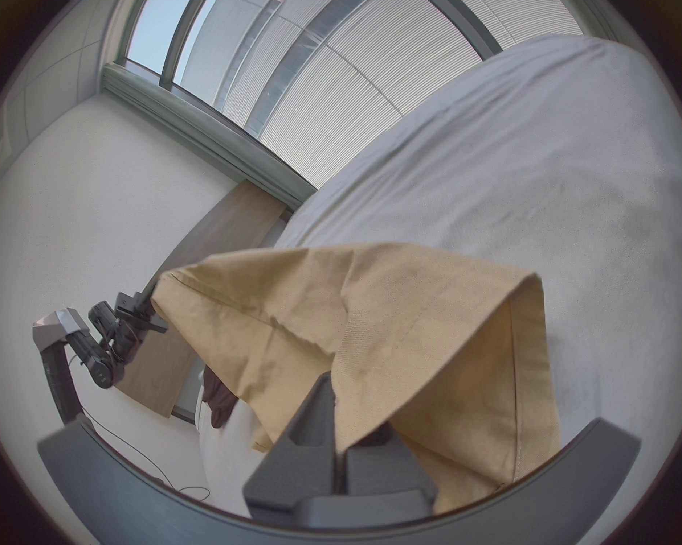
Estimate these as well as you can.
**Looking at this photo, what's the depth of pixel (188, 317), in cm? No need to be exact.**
19 centimetres

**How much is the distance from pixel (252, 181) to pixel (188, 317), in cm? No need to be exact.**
135 centimetres

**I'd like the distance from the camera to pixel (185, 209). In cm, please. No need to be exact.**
96 centimetres

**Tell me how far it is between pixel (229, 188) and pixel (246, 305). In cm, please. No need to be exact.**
143 centimetres

